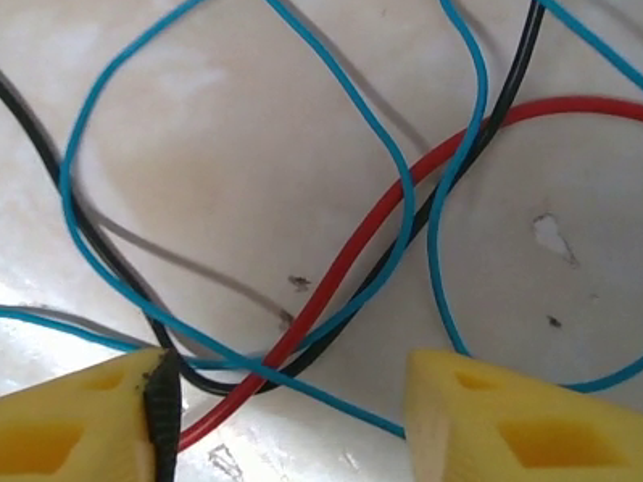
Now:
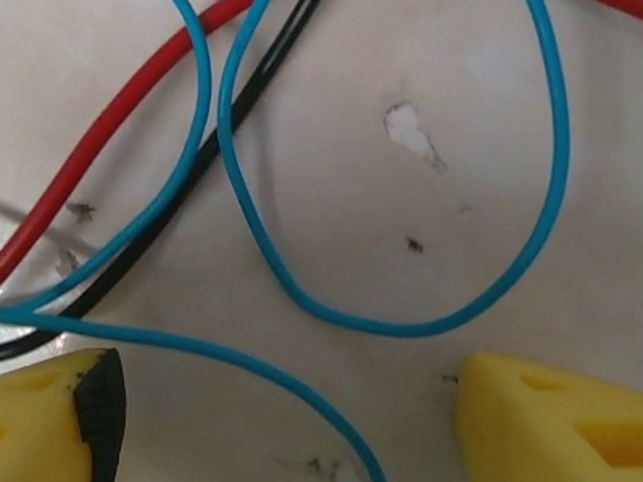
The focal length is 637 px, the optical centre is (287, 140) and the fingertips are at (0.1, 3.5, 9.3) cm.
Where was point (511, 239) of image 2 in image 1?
[632, 322]
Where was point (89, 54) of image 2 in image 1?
[310, 170]
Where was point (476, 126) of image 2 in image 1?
[603, 234]
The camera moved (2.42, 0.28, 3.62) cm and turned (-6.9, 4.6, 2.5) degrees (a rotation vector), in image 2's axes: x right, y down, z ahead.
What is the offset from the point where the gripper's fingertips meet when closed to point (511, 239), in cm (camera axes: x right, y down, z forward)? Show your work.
Same point in image 1: (632, 322)
Lens distortion: small
With the camera's turn undone = (632, 322) rotated by (6.9, -4.6, -2.5) degrees = (566, 223)
Disparity in x = 566 - 511 = 55 px
Pixels from centre = 566 - 287 = 279 px
Depth = (focal length * move right - pixels from centre * move ahead) / disparity = (637 * 2.42 - 279 * 3.62) / 55 = (1541.54 - 1009.98) / 55 = 531.56 / 55 = 9.7 cm
Right of the camera = (x - centre x) * depth / focal length = (511 - 287) * 9.7 / 637 = 3.4 cm
Down from the camera = (y - centre y) * depth / focal length = (239 - 140) * 9.7 / 637 = 1.5 cm
Offset = (right, down, depth) - fingertips = (3.4, 1.5, 9.7) - (0.1, 3.5, 9.3) = (3.3, -2.0, 0.4) cm
If I closed now, would that point be between the fingertips? maybe
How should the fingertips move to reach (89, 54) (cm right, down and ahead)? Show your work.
Same point in image 1: (310, 170)
Lens distortion: small
With the camera's turn undone = (310, 170) rotated by (6.9, -4.6, -2.5) degrees = (258, 93)
Disparity in x = 258 - 89 = 169 px
Pixels from centre = 258 - 287 = -29 px
Depth = (focal length * move right - pixels from centre * move ahead) / disparity = (637 * 2.42 - (-29) * 3.62) / 169 = (1541.54 - (-104.98)) / 169 = 1646.52 / 169 = 9.7 cm
Right of the camera = (x - centre x) * depth / focal length = (89 - 287) * 9.7 / 637 = -3.0 cm
Down from the camera = (y - centre y) * depth / focal length = (54 - 140) * 9.7 / 637 = -1.3 cm
Offset = (right, down, depth) - fingertips = (-3.0, -1.3, 9.7) - (0.1, 3.5, 9.3) = (-3.1, -4.8, 0.4) cm
If I closed now, would that point be between the fingertips? no
